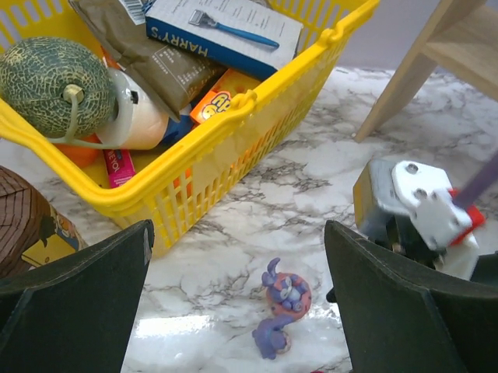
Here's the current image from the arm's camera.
Which direction and how far sideways to align the fingertips with the purple toy at [272, 341] (m)? Digits only. Positive means right.
0.031

